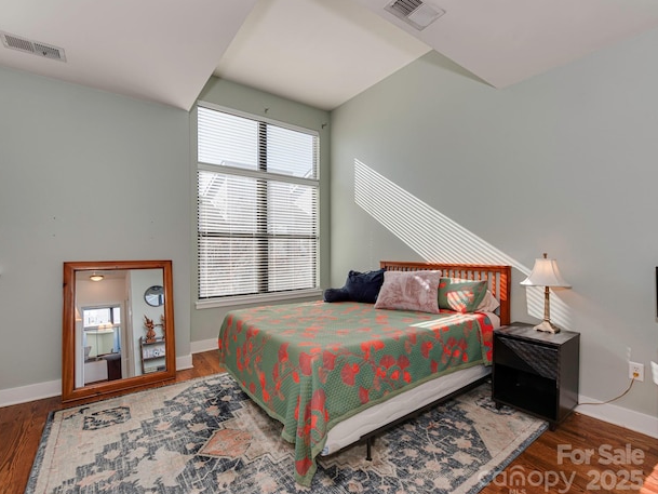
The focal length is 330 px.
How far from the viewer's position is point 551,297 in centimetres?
263

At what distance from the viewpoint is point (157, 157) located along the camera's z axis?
3182 mm

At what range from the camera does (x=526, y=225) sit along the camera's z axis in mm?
2781

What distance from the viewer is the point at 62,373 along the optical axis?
8.71ft

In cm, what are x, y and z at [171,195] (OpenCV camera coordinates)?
(-158, -52, 326)

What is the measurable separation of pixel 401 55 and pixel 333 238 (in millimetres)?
2424

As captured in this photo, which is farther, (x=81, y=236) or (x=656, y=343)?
(x=81, y=236)

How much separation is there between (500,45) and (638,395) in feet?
8.41

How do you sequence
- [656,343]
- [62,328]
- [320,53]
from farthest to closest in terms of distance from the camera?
[320,53] > [62,328] > [656,343]

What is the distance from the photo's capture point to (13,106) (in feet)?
8.39

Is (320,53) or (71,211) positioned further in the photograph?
(320,53)

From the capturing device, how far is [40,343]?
104 inches

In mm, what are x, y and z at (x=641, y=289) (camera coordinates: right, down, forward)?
(2069, 280, 2214)

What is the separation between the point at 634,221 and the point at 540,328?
3.09 feet

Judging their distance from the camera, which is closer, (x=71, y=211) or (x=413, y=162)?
(x=71, y=211)

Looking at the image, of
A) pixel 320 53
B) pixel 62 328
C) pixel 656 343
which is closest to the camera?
pixel 656 343

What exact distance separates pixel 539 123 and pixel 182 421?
355 cm

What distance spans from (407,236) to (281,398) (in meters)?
2.42

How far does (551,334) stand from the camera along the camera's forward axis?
241 cm

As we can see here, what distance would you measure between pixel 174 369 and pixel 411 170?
125 inches

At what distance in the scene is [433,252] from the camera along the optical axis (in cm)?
348

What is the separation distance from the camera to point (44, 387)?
2.64 m

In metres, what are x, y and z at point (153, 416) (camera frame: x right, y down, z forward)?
(-1.25, 1.21, 2.32)
